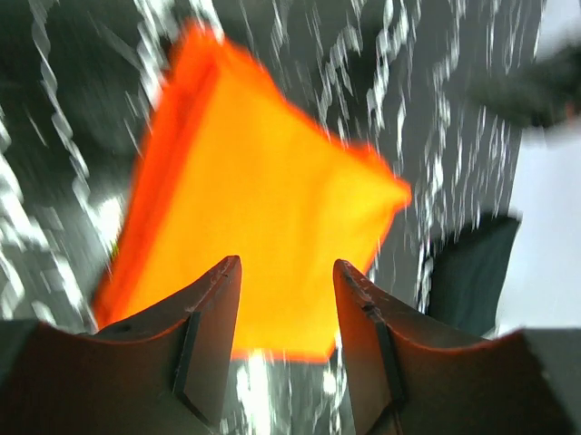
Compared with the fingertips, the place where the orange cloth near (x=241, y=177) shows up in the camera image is higher.
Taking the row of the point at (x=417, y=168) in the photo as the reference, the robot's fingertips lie below it.
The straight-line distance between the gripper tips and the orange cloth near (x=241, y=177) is 5 inches.
